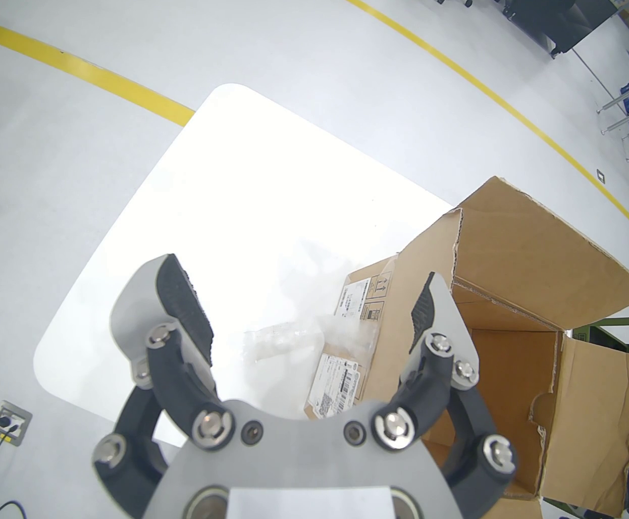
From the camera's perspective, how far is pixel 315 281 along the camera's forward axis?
0.425m

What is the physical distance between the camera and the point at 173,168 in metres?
0.394

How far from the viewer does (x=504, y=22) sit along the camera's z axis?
215.7 centimetres

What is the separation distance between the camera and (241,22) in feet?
4.051

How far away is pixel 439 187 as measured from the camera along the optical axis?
4.672 ft

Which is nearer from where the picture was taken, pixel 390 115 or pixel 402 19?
pixel 390 115

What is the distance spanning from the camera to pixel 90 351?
30.8 cm

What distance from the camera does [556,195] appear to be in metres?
1.784

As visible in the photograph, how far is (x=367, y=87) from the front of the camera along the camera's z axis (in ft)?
4.621

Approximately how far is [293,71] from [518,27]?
278.9 centimetres

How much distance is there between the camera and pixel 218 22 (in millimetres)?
1192

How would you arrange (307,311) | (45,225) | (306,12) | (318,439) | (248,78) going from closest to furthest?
(318,439) → (307,311) → (45,225) → (248,78) → (306,12)

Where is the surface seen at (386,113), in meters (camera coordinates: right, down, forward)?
(0.425, -0.857, 1.413)

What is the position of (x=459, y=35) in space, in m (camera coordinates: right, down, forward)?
(1.163, -1.798, 1.836)

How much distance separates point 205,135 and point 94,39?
50.27 inches

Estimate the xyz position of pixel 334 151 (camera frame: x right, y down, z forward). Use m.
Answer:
(0.042, -0.221, 0.494)

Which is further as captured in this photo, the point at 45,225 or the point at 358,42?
the point at 358,42

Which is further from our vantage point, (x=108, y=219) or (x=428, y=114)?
(x=428, y=114)

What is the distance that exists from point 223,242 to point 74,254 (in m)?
0.837

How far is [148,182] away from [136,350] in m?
0.397

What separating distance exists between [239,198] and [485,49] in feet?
8.952

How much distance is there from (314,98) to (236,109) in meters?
1.019

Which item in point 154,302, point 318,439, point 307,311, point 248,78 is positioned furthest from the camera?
point 248,78
